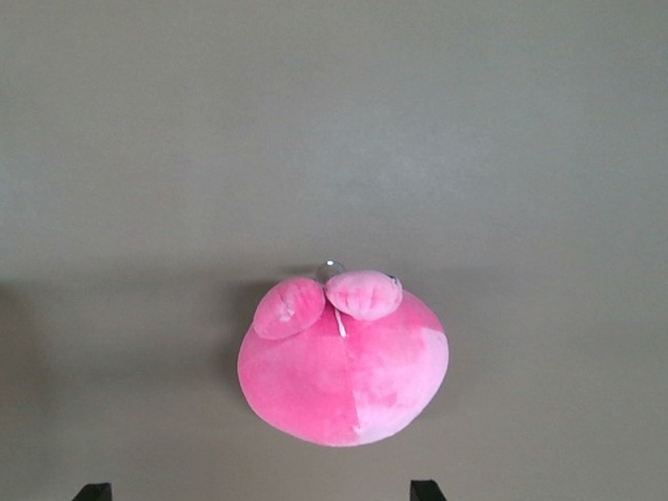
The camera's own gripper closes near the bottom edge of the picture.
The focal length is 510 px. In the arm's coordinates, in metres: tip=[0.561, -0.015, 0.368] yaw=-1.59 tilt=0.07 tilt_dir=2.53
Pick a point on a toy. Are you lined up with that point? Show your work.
Toy: pixel (342, 360)
Spot straight below the gripper: (290, 334)
Offset right in the image ~ 0.039 m
Offset up in the image ~ -0.021 m
Image right, in the arm's axes = (cos(yaw), sin(yaw)) = (cos(-1.59), sin(-1.59)) = (-0.019, -1.000)
Image up, in the arm's axes = (-sin(yaw), cos(yaw)) = (1.000, -0.019)
Move = offset right * image right + offset up * image up = 0.039 * (-0.019, -1.000) + (-0.021) * (1.000, -0.019) = (-0.022, -0.039) m
Target = tip + move = (0.561, -0.015) + (-0.022, -0.039) = (0.539, -0.054) m
Distance to move = sqrt((-0.022)**2 + (-0.039)**2) = 0.045 m
Lined up (within 0.02 m)? 0.045 >= 0.02, so no
